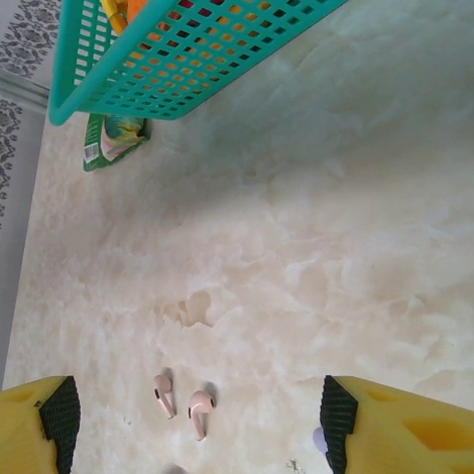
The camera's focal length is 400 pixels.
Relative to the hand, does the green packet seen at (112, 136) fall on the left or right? Left.
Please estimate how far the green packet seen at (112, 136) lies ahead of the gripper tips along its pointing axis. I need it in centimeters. 36.7 cm.
